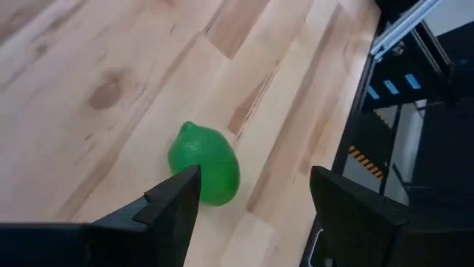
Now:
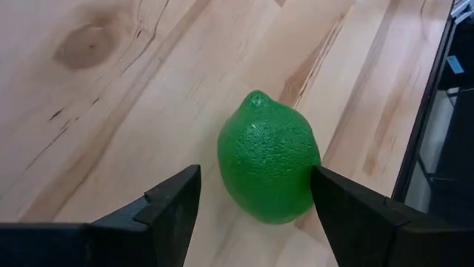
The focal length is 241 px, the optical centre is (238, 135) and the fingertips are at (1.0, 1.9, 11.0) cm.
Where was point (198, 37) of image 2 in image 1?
[175, 84]
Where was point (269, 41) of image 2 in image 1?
[222, 84]
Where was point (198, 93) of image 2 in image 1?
[174, 120]
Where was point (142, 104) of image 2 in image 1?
[139, 129]
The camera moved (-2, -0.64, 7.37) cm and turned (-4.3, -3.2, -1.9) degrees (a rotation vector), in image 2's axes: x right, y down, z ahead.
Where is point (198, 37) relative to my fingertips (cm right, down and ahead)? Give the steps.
In image 1: (175, 84)
Lens distortion: small
With the camera's turn undone = (175, 84) rotated by (4.3, 3.2, 1.9) degrees = (190, 64)
Shift in y = 64 - 37 = 27 px
Pixels from centre = 64 - 135 = -71 px
Depth = (focal length × move down - pixels from centre × move ahead) / shift = (241 × (-0.64) - (-71) × 7.37) / 27 = (-154.24 - (-523.27)) / 27 = 369.03 / 27 = 13.7 cm
Right of the camera = (x - centre x) × depth / focal length = (198 - 238) × 13.7 / 241 = -2.3 cm
Down from the camera = (y - centre y) × depth / focal length = (37 - 135) × 13.7 / 241 = -5.6 cm
From the fingertips = (right, down, depth) - fingertips = (-2.3, -5.6, 13.7) - (1.0, 1.9, 11.0) = (-3.3, -7.5, 2.7) cm
Is that point where the fingertips would close? no
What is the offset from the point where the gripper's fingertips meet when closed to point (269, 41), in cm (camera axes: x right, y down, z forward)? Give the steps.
In image 1: (222, 84)
Lens distortion: small
With the camera's turn undone = (222, 84) rotated by (4.3, 3.2, 1.9) degrees = (237, 65)
Shift in x = 237 - 269 = -32 px
Pixels from centre = 237 - 238 = -1 px
Depth = (focal length × move right - pixels from centre × move ahead) / shift = (241 × (-2) - (-1) × 7.37) / (-32) = (-482 - (-7.37)) / (-32) = -474.63 / (-32) = 14.8 cm
Right of the camera = (x - centre x) × depth / focal length = (269 - 238) × 14.8 / 241 = 1.9 cm
Down from the camera = (y - centre y) × depth / focal length = (41 - 135) × 14.8 / 241 = -5.8 cm
From the fingertips = (right, down, depth) - fingertips = (1.9, -5.8, 14.8) - (1.0, 1.9, 11.0) = (0.9, -7.7, 3.8) cm
Is that point where the fingertips would close? no
